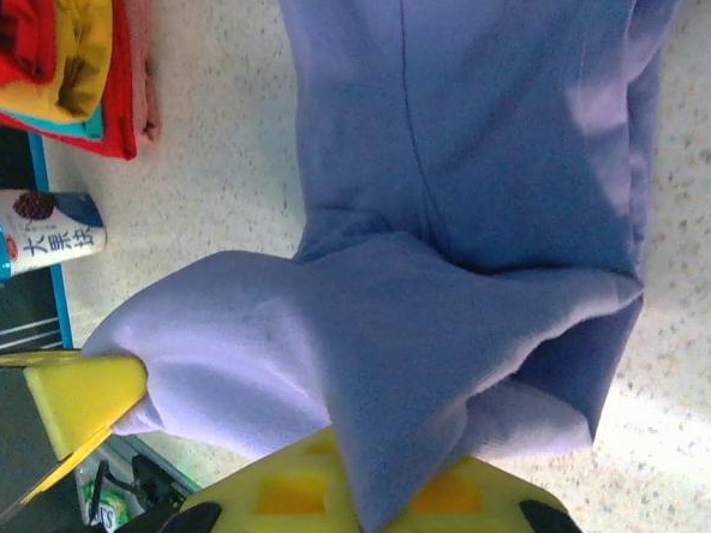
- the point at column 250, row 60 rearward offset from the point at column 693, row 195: 130 millimetres.
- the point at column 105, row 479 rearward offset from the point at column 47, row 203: 154 millimetres.
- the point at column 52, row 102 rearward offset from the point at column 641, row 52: 143 millimetres.
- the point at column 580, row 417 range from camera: 166 millimetres.
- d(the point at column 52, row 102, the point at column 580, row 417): 353 millimetres.
